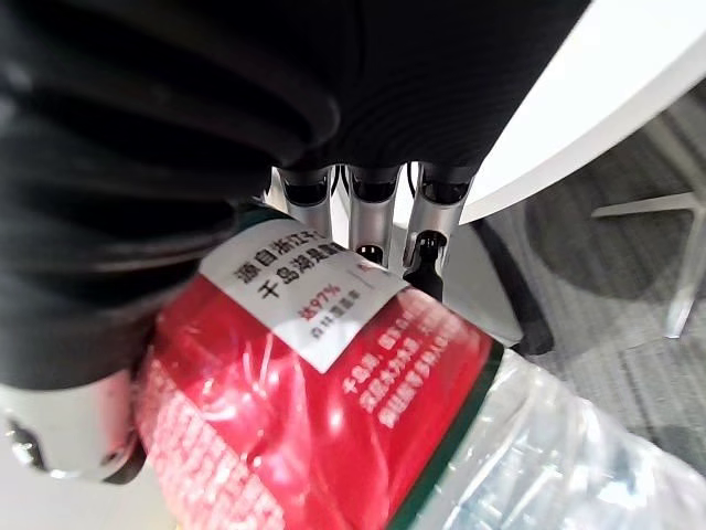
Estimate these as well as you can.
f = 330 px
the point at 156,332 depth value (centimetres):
8
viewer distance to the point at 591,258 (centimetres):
68
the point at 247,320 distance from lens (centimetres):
8
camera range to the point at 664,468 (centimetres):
7
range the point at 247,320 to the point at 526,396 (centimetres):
7
